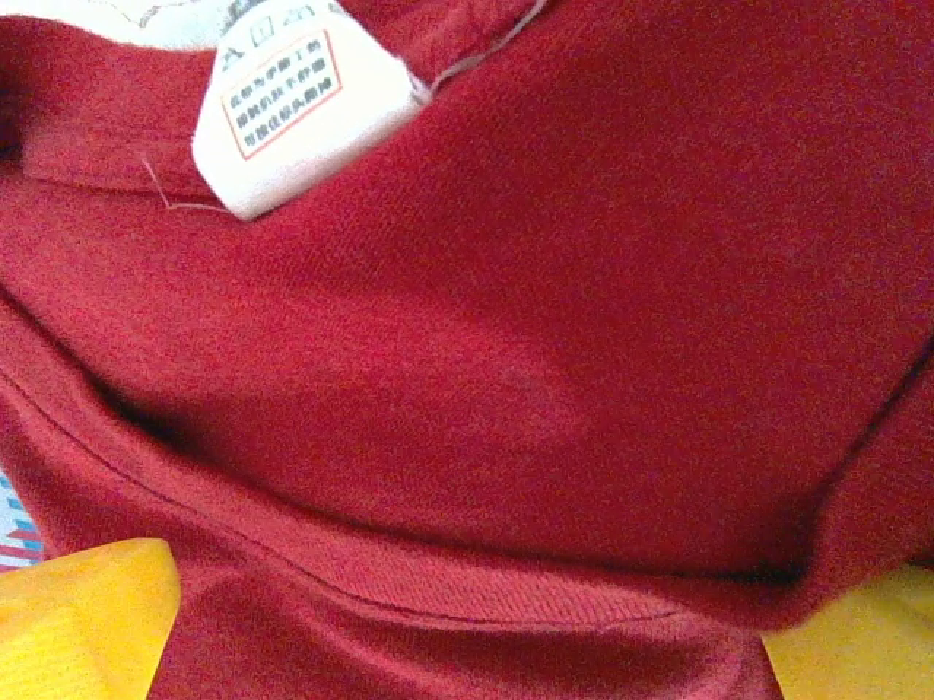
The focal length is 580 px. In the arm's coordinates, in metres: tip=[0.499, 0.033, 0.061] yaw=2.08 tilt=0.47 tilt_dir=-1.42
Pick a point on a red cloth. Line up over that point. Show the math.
Red cloth: pixel (556, 336)
Spot straight below the gripper: (468, 561)
Gap right in the image: about 0.011 m
Gap up in the image: about 0.038 m
Image right, in the arm's axes = (cos(yaw), sin(yaw)) = (cos(2.08), sin(2.08)) = (-0.487, 0.873)
Image up, in the arm's axes = (-sin(yaw), cos(yaw)) = (-0.873, -0.487)
Move = gap right * image right + gap up * image up = 0.011 * (-0.487, 0.873) + 0.038 * (-0.873, -0.487) = (-0.039, -0.009) m
New position = tip + move = (0.499, 0.033) + (-0.039, -0.009) = (0.460, 0.024) m
Distance to move = sqrt((-0.039)^2 + (-0.009)^2) = 0.040 m
Already lined up (within 0.02 m)? 0.040 >= 0.02, so no
